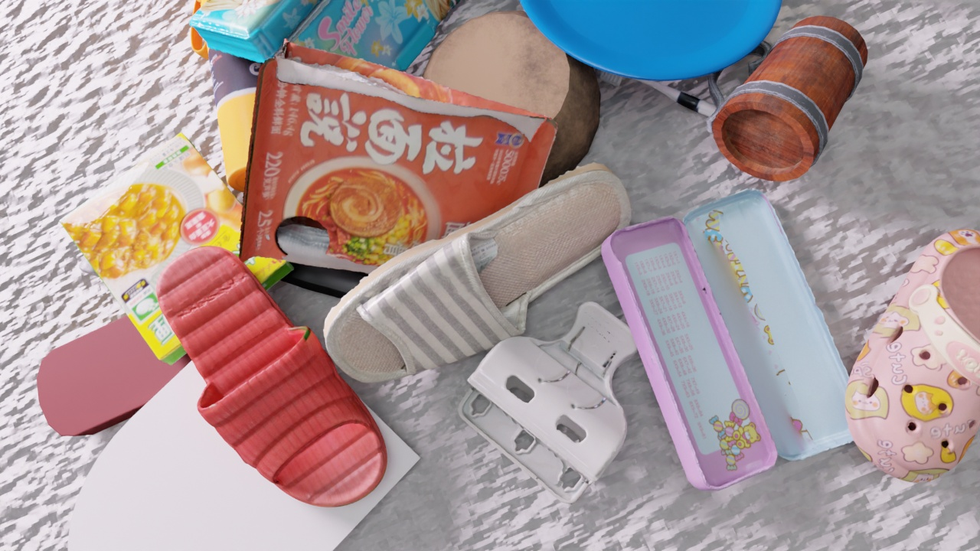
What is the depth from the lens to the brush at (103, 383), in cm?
63.6
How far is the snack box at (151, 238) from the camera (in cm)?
61.5
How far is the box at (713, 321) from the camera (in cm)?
55.3
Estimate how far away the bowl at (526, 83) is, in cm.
60.1
